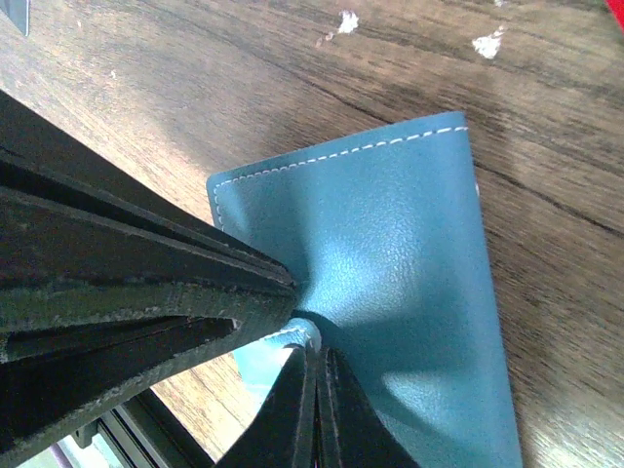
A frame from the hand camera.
Query: How far into the scene is pixel (x=485, y=158), counting from the camera (inches)?
Result: 3.1 in
Query: Depth to pixel (x=492, y=80), please. [inches]
Result: 3.0 in
Query: quick check: pixel (x=253, y=390) or pixel (x=413, y=341) closer to cam?
Result: pixel (x=413, y=341)
Query: Give an estimate of the distance between pixel (x=600, y=404) and pixel (x=485, y=158). [inches]
Result: 2.2 in
Query: Give me the depth of pixel (x=402, y=288). [inches]
Result: 3.1 in
Query: Tell me how far into the scene pixel (x=574, y=315) sits, measured from the camera. [inches]
Result: 3.0 in
Query: If I drew a straight line from pixel (x=492, y=80) to pixel (x=574, y=315), how long would it be (inches)?
Result: 2.0 in
